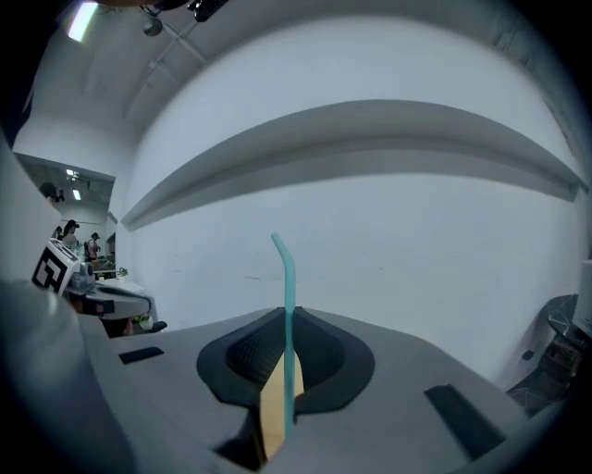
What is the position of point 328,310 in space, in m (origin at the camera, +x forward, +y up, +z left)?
(0.428, -0.244, -0.108)

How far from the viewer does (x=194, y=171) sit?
0.583m

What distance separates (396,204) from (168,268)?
129.6 cm

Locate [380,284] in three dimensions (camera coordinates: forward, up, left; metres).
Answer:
(0.385, -0.148, -0.263)

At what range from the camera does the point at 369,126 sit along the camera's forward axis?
0.370 metres

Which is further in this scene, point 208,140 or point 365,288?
point 208,140

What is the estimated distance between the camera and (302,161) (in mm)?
502

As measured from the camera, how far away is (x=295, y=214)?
0.493m

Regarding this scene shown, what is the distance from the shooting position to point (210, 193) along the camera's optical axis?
0.651 meters

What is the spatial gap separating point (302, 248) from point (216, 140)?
0.526m

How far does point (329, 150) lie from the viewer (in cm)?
47.0

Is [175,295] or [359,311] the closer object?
[359,311]

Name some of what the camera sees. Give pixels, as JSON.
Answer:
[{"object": "straw", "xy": [288, 296]}]

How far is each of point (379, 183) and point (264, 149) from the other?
45.6 centimetres

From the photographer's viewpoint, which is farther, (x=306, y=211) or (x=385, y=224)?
(x=306, y=211)

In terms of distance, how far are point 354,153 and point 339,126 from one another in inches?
4.34

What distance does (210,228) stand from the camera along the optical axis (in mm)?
628

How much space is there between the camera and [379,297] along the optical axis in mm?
382
